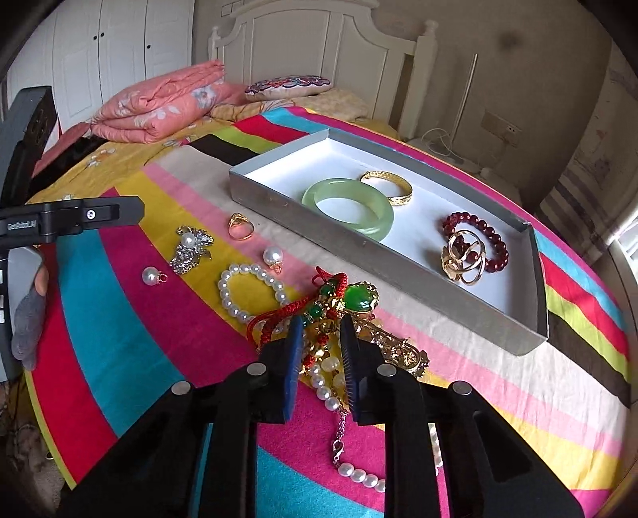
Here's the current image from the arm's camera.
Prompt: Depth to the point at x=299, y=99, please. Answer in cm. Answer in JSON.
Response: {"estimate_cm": 77.4}

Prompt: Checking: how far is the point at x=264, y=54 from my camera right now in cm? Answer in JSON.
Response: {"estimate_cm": 100.9}

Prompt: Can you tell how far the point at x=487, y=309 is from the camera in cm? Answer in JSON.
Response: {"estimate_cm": 12.8}

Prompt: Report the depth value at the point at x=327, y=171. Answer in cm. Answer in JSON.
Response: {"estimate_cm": 26.3}

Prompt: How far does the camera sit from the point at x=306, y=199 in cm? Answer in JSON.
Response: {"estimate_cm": 19.5}

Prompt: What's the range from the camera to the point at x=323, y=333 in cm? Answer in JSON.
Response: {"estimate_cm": 12.1}

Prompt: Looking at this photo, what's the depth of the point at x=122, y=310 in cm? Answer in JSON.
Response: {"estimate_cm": 13.0}

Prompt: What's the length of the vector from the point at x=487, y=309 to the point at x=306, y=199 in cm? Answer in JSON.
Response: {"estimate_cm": 15.7}

